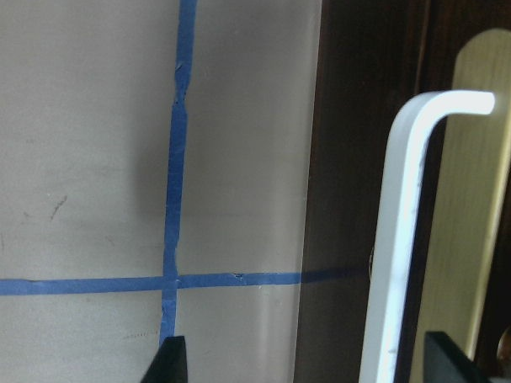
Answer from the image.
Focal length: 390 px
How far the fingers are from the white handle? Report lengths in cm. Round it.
6
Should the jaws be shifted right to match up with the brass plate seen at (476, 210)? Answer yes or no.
yes
